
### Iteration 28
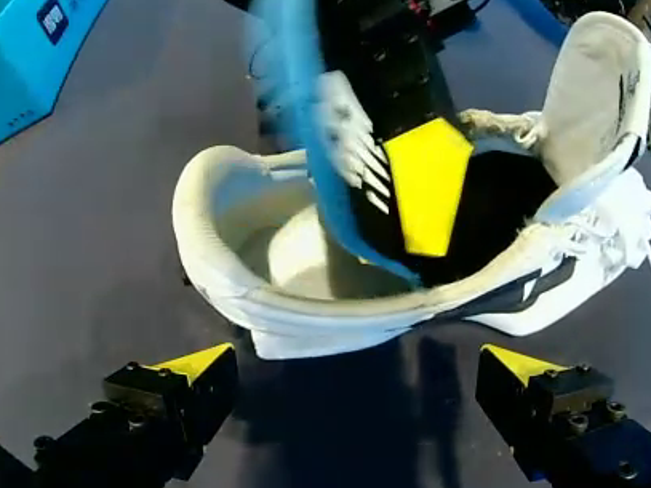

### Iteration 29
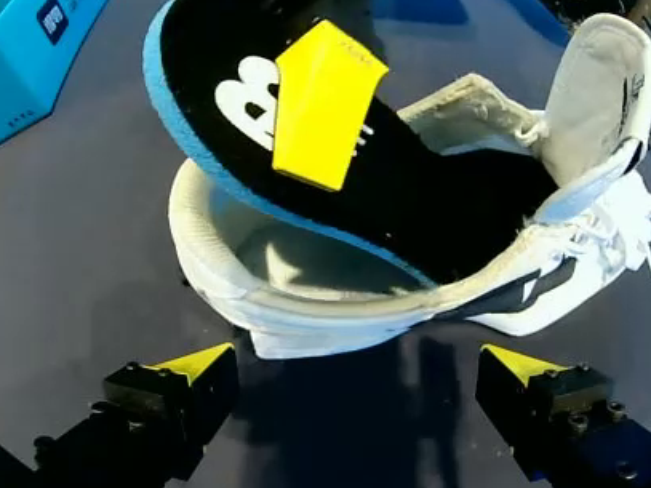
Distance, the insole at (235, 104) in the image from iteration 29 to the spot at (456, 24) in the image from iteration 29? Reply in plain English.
Estimated: 331 millimeters.
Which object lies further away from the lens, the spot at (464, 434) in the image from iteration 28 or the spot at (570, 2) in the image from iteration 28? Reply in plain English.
The spot at (570, 2) in the image from iteration 28 is more distant.
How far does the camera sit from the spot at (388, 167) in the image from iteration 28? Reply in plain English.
The depth is 102 millimeters.
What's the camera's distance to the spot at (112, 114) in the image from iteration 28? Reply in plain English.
259 millimeters from the camera.
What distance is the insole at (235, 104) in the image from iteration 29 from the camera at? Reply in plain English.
The depth is 72 millimeters.
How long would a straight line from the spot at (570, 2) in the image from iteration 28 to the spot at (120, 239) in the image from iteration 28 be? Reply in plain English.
I'd say 2233 millimeters.
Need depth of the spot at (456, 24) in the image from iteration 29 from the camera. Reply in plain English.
Maybe 284 millimeters.
